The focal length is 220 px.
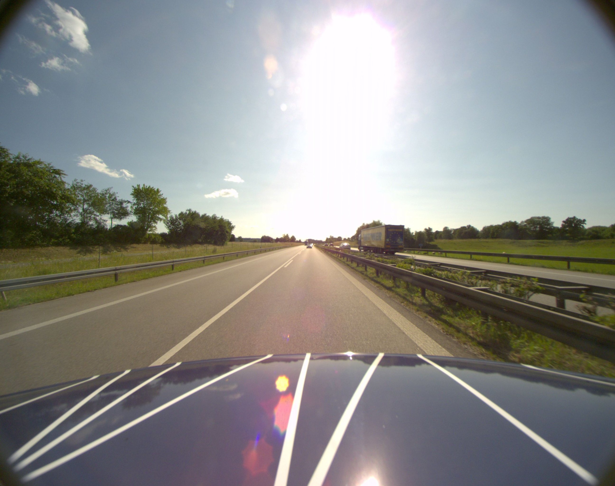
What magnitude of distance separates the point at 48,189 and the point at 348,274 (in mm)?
36490

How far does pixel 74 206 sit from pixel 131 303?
130ft

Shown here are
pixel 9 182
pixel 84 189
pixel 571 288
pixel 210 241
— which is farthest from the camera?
pixel 210 241

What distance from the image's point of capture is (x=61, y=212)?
2735cm

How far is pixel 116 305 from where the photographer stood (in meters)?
6.52

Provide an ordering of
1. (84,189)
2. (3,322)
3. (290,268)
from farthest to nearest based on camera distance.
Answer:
1. (84,189)
2. (290,268)
3. (3,322)

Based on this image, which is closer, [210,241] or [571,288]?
[571,288]

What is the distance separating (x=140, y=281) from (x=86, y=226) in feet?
111

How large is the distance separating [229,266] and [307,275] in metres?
8.27

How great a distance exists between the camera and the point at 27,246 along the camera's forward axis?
25814 mm

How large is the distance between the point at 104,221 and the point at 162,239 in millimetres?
14766

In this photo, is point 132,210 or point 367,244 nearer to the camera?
point 367,244

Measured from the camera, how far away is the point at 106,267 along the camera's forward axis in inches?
613

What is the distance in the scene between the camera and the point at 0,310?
19.5 feet

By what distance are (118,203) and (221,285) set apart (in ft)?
141

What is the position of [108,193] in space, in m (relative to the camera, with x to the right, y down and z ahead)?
(-35.03, -9.09, 37.74)

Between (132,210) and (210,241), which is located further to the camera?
(210,241)

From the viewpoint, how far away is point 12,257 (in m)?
23.5

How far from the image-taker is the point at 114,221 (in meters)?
38.2

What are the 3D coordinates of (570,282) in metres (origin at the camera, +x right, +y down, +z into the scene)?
(11.24, 1.59, 9.29)

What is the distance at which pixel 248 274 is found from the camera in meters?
11.9

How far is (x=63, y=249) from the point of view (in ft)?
95.7

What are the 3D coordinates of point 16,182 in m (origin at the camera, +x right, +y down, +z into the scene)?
(-31.96, -6.92, 23.66)
